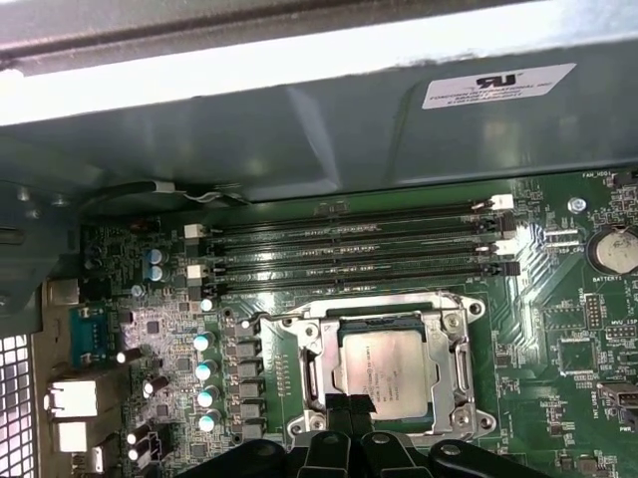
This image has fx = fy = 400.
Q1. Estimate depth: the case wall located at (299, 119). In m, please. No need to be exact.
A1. 0.10

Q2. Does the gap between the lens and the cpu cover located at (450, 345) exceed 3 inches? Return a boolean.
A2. True

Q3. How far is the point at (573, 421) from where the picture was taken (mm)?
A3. 186

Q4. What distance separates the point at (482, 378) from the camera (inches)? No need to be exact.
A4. 8

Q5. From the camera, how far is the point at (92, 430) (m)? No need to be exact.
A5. 0.19

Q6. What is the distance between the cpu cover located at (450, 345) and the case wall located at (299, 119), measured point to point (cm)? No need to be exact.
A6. 14

